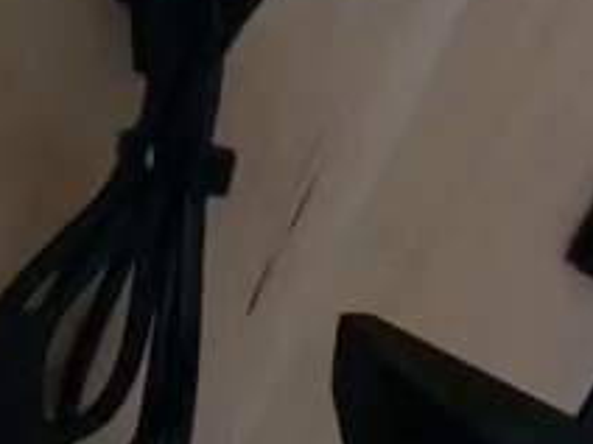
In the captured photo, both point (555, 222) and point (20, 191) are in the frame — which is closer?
point (20, 191)

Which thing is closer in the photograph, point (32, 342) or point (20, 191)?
point (32, 342)

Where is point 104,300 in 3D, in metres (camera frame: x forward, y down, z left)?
(0.140, 0.012, 0.030)

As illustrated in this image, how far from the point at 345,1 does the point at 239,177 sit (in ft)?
0.111

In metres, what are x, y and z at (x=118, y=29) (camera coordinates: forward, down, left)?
(0.140, -0.030, 0.028)

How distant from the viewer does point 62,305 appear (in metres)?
0.138

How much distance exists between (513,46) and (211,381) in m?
0.080

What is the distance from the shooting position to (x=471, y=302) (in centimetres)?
18.1

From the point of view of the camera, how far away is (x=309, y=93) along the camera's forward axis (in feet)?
0.511

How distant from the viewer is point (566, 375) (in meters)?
0.195

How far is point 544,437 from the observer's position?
0.078 metres

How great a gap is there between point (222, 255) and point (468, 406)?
0.082 meters

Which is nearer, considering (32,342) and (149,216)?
(32,342)

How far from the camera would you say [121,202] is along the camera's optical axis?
0.439ft

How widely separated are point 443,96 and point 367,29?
0.019m

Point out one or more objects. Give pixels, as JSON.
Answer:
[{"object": "black bundled USB cable", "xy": [152, 222]}]

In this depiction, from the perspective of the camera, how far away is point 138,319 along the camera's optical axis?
0.141 metres

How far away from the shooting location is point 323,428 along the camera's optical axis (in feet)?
0.584
